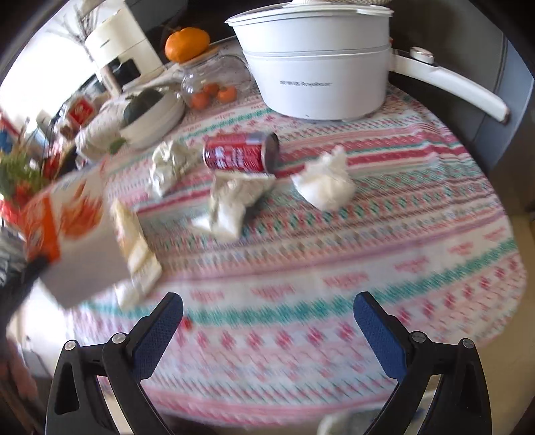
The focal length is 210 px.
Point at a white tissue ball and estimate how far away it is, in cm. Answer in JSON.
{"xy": [327, 180], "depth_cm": 18.2}
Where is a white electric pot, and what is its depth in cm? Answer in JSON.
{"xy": [317, 66], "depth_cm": 17.0}
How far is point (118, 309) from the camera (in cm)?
21.8
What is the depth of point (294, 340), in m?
0.165
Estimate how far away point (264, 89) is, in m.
0.251
